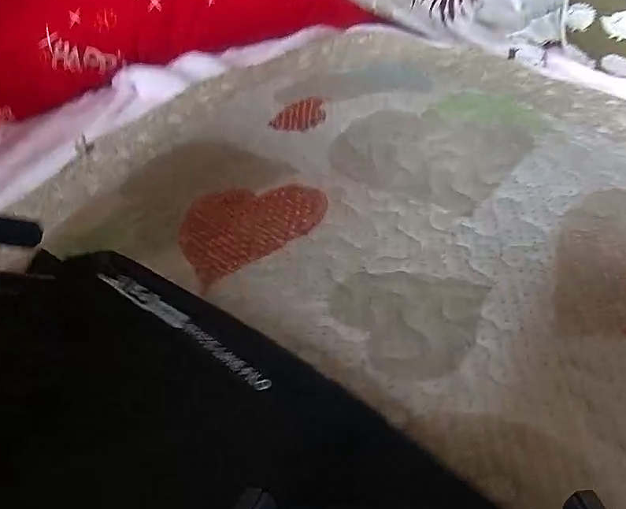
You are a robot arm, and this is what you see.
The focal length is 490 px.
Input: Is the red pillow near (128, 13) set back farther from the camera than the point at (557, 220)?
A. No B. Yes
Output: B
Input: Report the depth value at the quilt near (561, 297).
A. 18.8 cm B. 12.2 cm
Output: A
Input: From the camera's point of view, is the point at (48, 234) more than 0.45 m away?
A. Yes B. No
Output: B
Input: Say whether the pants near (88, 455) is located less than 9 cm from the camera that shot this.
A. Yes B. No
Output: B
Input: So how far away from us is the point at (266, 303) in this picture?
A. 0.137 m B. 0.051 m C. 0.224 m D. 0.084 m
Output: C
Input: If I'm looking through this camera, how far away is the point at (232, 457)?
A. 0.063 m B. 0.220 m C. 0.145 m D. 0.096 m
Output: C
